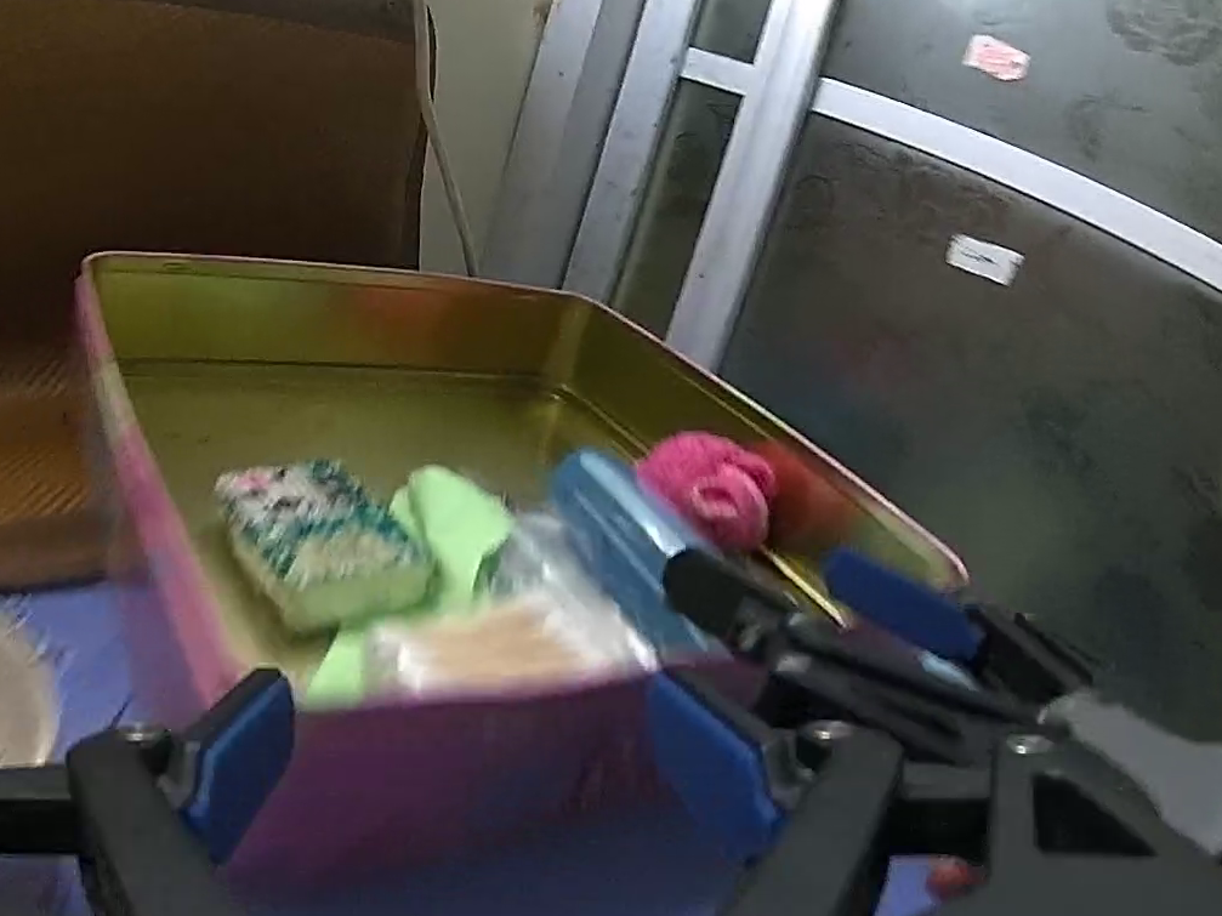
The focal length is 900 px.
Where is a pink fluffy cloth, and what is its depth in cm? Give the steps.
Position in the image: (708, 477)
Endpoints: (665, 440), (768, 525)
Size in pixels = sqrt((768 - 665)^2 + (525 - 440)^2) = 134 px
Physical size ≈ 6.2 cm
Depth = focal length * physical size / size in pixels = 900 * 6.2 / 134 = 41.6 cm
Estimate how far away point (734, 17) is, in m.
0.529
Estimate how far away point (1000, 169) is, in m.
0.406
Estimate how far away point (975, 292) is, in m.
0.431
